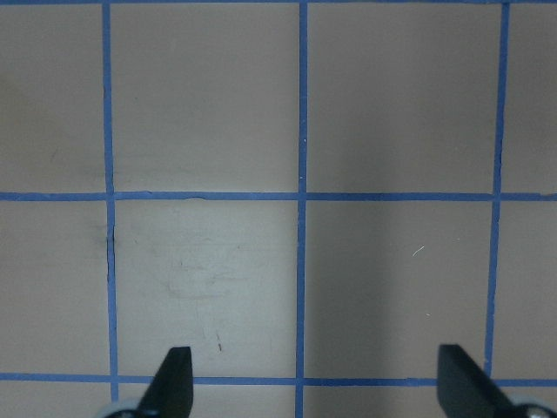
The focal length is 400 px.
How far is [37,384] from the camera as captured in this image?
525 millimetres

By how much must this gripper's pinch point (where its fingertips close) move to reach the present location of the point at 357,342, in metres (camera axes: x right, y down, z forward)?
(0.084, 0.114, 0.355)

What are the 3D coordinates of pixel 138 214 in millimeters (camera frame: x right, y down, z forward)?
(-181, 8, 508)

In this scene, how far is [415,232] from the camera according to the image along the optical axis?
1.654ft

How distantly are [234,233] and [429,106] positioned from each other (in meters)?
0.288

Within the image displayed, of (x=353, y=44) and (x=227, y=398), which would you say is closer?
(x=353, y=44)

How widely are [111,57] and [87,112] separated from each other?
74 mm

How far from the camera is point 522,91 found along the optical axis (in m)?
0.490

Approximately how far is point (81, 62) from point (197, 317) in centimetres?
35.0

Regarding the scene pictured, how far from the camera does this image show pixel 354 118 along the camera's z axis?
0.496m

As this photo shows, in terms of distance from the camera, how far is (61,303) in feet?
1.695

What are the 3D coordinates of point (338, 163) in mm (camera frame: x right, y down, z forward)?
(69, -56, 500)

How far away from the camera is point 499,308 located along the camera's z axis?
50.9 centimetres

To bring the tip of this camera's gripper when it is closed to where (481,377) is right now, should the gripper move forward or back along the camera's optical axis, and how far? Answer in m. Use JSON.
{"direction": "back", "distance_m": 0.041}

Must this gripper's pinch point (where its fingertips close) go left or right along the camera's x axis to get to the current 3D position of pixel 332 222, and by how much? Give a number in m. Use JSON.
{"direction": "right", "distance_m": 0.050}

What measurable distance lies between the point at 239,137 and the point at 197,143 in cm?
5.3

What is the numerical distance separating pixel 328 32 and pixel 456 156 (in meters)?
0.218

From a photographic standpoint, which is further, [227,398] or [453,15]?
[227,398]

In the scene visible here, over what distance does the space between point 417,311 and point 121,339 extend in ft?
1.250

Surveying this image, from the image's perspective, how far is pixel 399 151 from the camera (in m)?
0.498

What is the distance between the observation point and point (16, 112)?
501 millimetres

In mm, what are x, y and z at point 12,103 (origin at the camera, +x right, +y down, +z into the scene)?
(-337, -131, 500)

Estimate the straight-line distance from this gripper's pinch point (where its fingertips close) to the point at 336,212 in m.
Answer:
0.352

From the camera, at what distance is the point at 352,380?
519 mm
